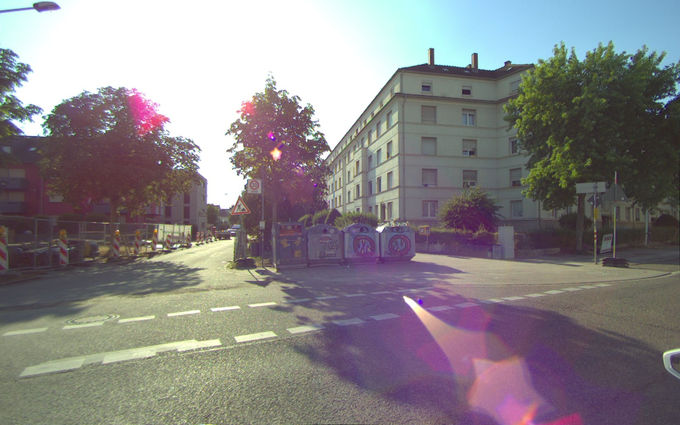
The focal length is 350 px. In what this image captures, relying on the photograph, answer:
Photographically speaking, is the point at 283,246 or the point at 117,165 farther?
the point at 117,165

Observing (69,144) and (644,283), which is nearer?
(644,283)

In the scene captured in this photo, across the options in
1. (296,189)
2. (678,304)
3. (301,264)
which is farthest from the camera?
(296,189)

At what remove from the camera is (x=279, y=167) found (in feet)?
56.6

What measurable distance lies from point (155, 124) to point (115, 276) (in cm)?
1617

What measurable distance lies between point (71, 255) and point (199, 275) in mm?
10128

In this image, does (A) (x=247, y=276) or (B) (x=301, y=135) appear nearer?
(A) (x=247, y=276)

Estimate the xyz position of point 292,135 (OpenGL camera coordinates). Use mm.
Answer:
(-2134, 3291, -14939)

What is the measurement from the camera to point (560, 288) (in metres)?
7.98

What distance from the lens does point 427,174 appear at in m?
34.2

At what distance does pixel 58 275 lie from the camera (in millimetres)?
11493

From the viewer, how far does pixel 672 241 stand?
29865 mm

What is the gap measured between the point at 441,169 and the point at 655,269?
23569 mm

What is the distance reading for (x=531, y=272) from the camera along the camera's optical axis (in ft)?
35.2

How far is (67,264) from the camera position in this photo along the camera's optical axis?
48.2 feet

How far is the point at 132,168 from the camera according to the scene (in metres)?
19.6

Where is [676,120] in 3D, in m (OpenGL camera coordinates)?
(15.05, 4.09, -15.69)

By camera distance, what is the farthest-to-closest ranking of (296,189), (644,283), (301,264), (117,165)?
(117,165) > (296,189) > (301,264) > (644,283)

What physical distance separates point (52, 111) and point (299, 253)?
17.3m

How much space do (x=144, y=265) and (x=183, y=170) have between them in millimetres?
10038

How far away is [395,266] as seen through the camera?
12731mm

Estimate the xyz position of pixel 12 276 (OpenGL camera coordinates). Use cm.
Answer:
(-1010, -180, -1067)

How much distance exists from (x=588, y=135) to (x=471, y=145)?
18.3 metres
